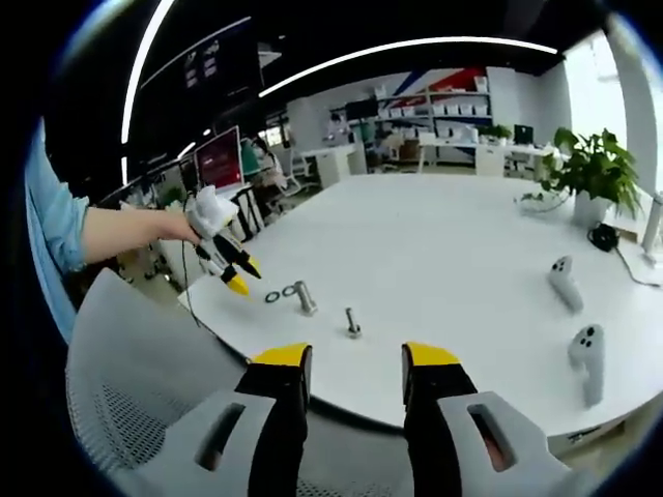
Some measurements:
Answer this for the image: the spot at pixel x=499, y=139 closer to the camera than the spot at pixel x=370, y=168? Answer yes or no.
Yes
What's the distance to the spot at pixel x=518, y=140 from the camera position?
2.36 metres
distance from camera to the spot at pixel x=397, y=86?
4.27 metres
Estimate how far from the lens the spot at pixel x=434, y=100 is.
4.02 metres
